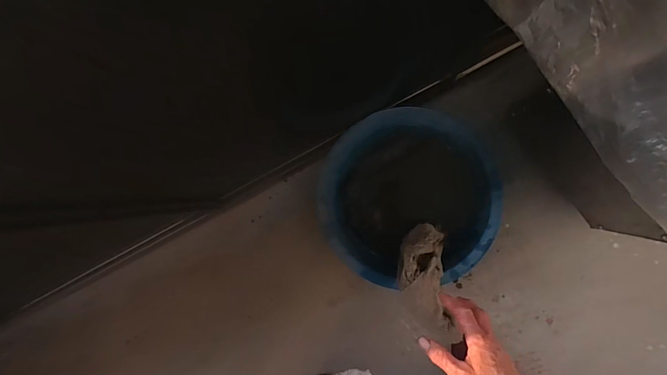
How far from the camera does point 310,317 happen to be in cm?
101.4

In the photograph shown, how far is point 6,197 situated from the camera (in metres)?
0.692

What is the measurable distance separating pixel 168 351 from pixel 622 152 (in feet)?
3.824

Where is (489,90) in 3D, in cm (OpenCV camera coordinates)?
(35.4, -22.1, 78.4)

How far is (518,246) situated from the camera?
81.8cm

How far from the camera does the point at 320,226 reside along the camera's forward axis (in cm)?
79.7

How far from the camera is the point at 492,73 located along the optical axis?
2.534ft

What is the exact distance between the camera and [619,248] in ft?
2.550

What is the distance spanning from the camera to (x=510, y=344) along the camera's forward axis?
81.0 centimetres

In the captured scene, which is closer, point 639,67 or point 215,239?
point 639,67

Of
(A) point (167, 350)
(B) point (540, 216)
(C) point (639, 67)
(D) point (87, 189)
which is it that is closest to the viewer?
(C) point (639, 67)

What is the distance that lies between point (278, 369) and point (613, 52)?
105.2 cm

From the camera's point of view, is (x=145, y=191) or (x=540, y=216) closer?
(x=540, y=216)

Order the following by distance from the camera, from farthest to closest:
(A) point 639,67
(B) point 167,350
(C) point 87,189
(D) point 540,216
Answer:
(B) point 167,350
(C) point 87,189
(D) point 540,216
(A) point 639,67

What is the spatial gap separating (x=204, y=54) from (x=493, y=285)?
3.056ft

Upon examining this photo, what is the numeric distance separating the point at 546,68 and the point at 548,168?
1.516ft

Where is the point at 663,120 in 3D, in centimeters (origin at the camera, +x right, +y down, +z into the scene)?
(35.1, -7.1, 36.8)

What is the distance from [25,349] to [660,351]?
1589 mm

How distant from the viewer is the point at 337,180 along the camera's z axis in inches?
31.38

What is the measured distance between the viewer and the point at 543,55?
0.393 meters

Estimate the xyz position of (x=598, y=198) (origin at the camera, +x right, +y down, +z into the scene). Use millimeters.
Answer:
(505, 21, 657)

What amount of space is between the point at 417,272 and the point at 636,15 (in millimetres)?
434

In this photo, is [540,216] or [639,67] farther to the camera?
[540,216]
